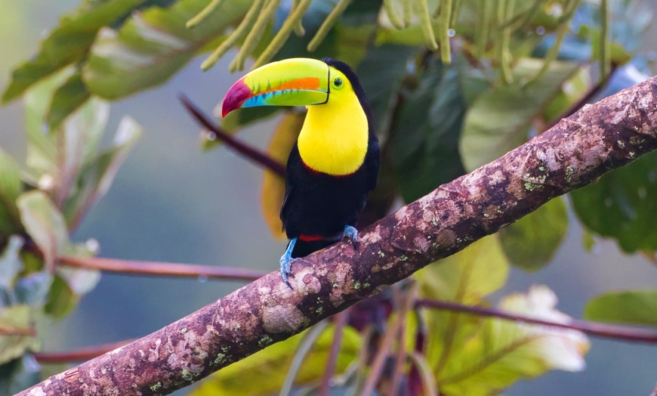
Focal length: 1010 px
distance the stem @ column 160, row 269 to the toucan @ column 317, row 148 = 0.4 m.
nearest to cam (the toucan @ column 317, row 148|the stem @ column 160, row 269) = The toucan.
